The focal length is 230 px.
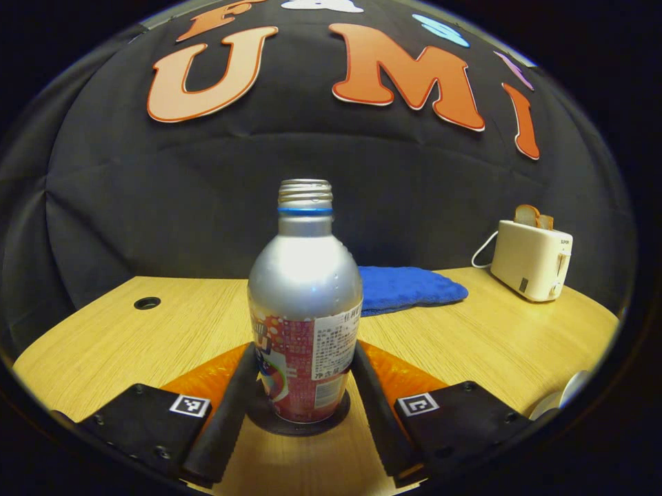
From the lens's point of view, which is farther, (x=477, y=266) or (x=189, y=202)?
(x=477, y=266)

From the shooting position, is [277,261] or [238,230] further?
[238,230]

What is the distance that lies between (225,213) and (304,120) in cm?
23.6

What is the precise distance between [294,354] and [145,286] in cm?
43.4

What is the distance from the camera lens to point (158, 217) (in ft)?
1.09

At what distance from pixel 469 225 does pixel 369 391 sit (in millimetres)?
521

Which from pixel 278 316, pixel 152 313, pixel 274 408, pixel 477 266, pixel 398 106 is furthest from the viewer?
pixel 477 266

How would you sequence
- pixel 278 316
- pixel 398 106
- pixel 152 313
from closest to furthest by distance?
pixel 278 316
pixel 152 313
pixel 398 106

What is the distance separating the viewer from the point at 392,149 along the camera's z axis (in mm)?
360

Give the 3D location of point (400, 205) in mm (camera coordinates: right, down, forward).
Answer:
(135, -92, 406)

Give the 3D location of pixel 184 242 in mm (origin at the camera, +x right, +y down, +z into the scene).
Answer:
(-285, -15, 363)

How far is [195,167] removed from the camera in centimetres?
31.6

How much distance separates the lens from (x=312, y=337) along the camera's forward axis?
86mm

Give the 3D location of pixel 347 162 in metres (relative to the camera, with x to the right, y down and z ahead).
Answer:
(0.033, -0.168, 0.360)

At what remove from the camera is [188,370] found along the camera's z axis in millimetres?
153

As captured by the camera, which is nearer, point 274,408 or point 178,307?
point 274,408

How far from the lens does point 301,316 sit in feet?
0.27

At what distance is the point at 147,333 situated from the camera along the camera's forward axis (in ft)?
0.63

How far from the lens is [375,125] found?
1.108ft

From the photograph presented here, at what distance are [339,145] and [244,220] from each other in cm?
22.6

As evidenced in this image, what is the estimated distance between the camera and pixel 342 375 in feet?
0.35

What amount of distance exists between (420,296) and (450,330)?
3.42 inches

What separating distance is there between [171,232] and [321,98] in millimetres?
405
